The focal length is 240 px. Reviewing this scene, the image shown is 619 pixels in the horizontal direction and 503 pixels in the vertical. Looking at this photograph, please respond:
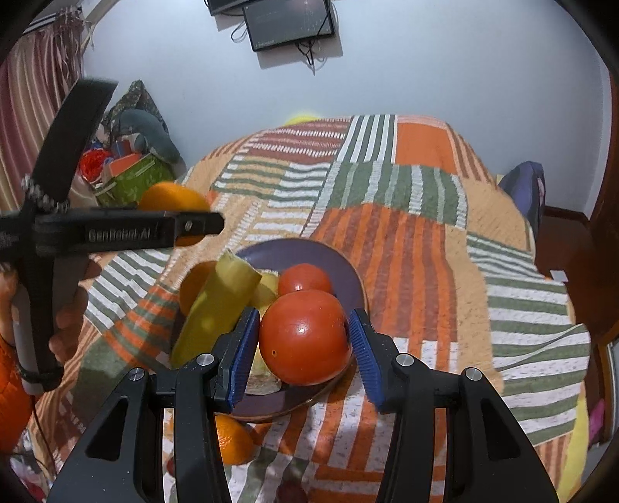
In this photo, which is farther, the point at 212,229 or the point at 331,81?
the point at 331,81

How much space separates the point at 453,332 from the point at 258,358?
0.499 feet

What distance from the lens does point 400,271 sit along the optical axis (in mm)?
224

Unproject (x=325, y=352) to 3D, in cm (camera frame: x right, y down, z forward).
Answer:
(1.1, 4.3, 10.2)

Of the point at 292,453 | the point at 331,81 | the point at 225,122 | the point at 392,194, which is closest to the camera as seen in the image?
the point at 292,453

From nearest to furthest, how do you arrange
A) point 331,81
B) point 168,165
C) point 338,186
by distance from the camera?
1. point 338,186
2. point 331,81
3. point 168,165

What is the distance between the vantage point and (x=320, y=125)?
0.477m

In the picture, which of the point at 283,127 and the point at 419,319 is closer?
the point at 419,319

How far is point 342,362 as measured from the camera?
10.9 cm

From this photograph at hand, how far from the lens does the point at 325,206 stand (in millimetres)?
330

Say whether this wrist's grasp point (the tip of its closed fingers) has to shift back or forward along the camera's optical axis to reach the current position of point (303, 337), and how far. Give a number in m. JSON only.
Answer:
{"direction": "back", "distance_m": 0.027}

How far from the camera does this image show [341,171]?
14.56 inches

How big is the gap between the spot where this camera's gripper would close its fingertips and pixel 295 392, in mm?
62

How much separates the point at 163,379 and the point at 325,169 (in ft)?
1.237

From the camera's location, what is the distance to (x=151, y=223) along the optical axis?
0.335ft

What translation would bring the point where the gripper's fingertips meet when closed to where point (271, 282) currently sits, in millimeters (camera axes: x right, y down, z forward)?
(-28, -14, 79)

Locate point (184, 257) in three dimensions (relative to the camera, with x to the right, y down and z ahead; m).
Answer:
(-0.161, 0.001, 0.299)

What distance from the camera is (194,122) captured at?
119.3 centimetres

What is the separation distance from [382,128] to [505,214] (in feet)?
1.004

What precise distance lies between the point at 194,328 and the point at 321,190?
0.886 ft

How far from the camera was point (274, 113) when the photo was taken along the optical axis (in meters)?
1.096

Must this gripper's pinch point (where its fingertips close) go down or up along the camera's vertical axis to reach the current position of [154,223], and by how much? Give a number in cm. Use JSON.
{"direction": "up", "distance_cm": 5.3}

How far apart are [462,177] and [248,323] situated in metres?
0.393

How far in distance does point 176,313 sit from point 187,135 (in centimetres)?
145.6

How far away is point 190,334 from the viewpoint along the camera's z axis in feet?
0.520

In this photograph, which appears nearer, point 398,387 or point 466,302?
point 398,387

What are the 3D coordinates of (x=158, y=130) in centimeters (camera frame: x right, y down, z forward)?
(-91.1, -80.0, 115.7)
